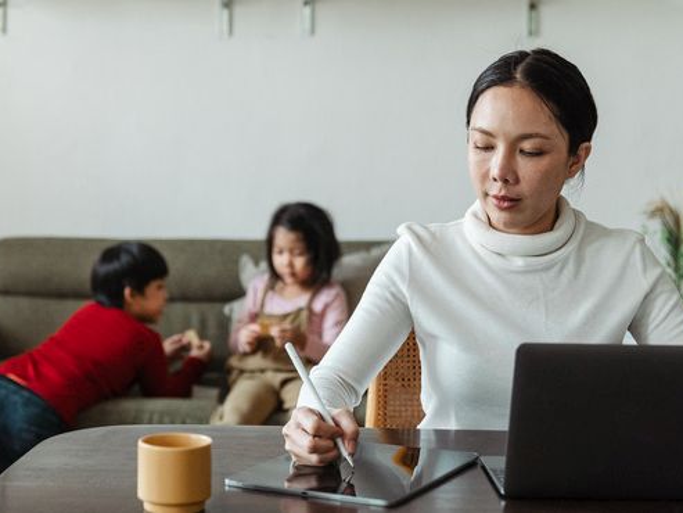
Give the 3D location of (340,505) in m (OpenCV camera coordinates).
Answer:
(0.00, 0.25, 1.34)

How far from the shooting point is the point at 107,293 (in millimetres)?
3362

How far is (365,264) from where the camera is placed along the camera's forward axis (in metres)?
3.63

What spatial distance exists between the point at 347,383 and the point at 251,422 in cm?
151

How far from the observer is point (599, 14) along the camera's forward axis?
3.84m

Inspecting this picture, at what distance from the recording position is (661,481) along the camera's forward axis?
53.5 inches

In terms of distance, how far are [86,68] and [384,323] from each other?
234cm

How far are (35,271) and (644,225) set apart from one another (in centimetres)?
178

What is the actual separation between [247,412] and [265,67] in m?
1.17

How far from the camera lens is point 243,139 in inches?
155

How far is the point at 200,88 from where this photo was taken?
3909 mm

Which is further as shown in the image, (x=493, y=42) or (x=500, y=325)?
(x=493, y=42)

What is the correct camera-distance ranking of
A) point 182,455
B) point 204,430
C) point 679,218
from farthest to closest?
point 679,218
point 204,430
point 182,455

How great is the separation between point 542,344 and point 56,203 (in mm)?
2894

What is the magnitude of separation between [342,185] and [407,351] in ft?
6.63

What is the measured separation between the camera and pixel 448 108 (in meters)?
3.90

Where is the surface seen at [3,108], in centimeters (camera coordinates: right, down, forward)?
(-101, -44, 393)

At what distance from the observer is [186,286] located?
3.73 metres

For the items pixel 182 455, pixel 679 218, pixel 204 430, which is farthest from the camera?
pixel 679 218

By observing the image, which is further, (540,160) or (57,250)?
(57,250)

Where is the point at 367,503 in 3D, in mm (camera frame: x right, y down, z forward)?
(27, 252, 1341)

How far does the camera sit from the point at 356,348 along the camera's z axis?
5.79 feet

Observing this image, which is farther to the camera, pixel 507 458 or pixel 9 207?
pixel 9 207
